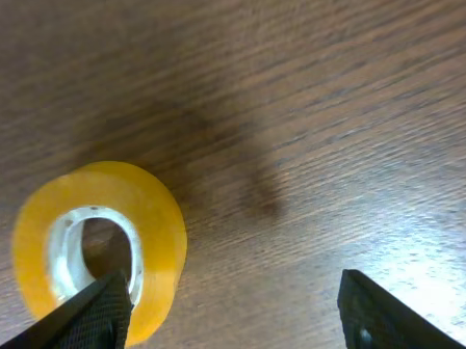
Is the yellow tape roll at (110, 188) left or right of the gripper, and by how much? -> 3.6 centimetres to the left
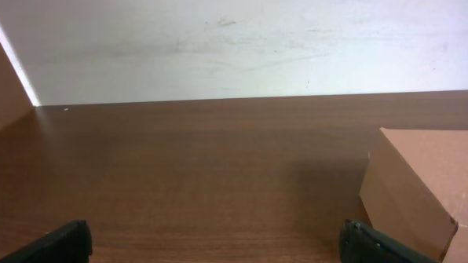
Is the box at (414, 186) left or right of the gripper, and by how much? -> 16.5 centimetres to the right
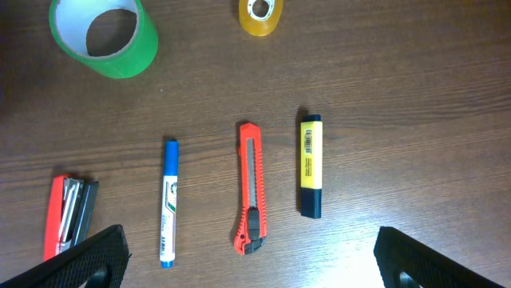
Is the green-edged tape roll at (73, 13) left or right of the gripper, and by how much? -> 18.9 centimetres to the left
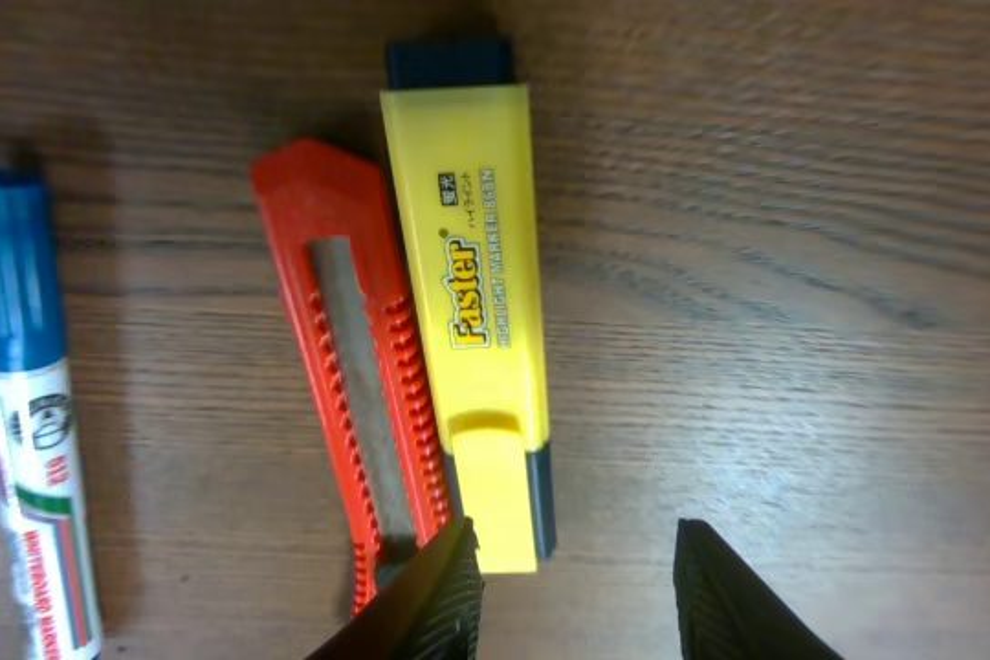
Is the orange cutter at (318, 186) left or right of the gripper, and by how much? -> 4.9 centimetres to the left
